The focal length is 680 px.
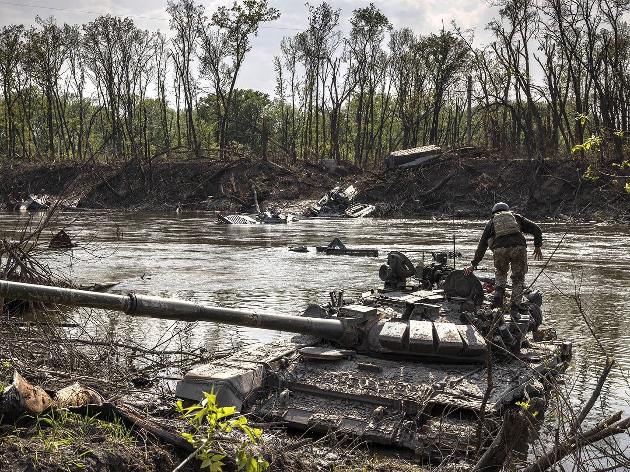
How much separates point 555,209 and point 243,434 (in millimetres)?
36119

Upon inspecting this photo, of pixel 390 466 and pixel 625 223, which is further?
pixel 625 223

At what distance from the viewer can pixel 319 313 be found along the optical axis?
855cm

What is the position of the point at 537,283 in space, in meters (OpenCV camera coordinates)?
(5.84, 1.25, 18.15)

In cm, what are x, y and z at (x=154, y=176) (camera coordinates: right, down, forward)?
(-1221, -453, 5101)

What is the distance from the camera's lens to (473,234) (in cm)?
2959

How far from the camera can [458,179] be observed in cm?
4311

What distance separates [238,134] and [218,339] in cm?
5972

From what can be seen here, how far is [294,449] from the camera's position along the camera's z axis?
5.54 metres

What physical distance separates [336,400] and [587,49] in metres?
41.7

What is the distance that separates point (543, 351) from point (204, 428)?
224 inches

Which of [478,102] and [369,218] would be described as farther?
[478,102]

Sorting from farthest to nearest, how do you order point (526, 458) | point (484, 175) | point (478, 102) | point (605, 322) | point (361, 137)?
point (361, 137) → point (478, 102) → point (484, 175) → point (605, 322) → point (526, 458)

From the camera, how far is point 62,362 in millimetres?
7321

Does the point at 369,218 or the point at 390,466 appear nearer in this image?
the point at 390,466

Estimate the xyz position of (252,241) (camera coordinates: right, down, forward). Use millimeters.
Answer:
(-2582, 226, 27983)

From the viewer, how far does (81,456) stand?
4.37m

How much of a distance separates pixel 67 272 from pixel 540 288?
12630mm

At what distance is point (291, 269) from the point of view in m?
20.0

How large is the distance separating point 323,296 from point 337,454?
980 centimetres

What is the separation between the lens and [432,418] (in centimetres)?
653

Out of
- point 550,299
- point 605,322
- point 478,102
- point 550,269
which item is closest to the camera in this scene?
point 605,322

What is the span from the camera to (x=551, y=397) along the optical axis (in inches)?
316
